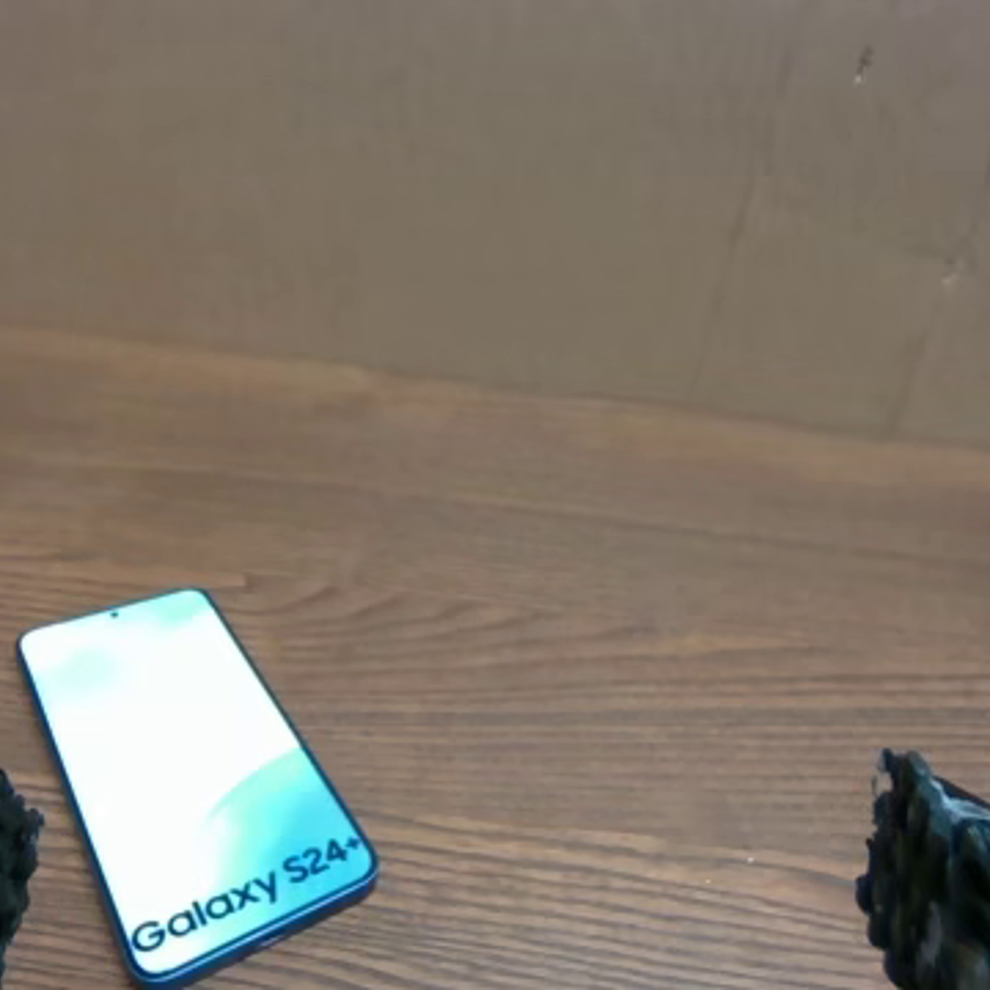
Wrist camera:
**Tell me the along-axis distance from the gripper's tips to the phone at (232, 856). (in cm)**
12.1 cm forward.

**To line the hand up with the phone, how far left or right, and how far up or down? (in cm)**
That's 6.7 cm to the left and 14.2 cm down.

